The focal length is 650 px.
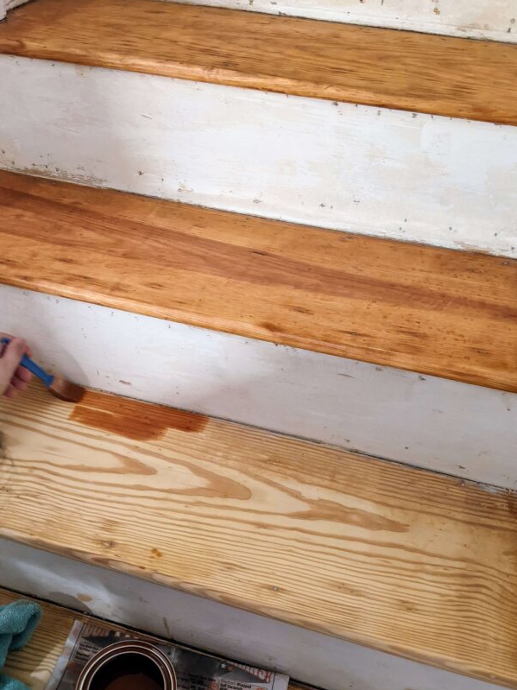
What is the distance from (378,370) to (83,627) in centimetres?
61

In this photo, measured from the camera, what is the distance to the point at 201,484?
2.76 ft

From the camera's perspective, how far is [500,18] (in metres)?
0.99

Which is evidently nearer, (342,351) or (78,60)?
(342,351)

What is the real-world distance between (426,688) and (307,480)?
0.31 metres

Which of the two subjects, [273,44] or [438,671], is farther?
[273,44]

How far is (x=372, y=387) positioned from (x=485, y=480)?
209 millimetres

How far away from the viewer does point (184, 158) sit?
942 millimetres

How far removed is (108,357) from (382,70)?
1.77 feet

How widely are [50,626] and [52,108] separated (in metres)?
0.77

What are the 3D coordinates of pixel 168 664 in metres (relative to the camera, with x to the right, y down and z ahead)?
(-0.11, 0.40, 0.81)

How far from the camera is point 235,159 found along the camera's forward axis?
0.92 meters

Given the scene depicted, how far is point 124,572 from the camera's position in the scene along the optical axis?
2.57 feet

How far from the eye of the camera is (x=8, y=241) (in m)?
0.88

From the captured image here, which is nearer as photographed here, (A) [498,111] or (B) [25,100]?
(A) [498,111]

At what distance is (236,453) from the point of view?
0.88 m

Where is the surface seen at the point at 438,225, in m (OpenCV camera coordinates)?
(0.25, -0.16, 0.90)

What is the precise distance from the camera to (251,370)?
0.84 meters

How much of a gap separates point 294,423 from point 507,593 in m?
0.33

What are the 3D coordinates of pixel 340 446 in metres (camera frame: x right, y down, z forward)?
(0.11, 0.14, 0.89)

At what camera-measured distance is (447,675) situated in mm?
798
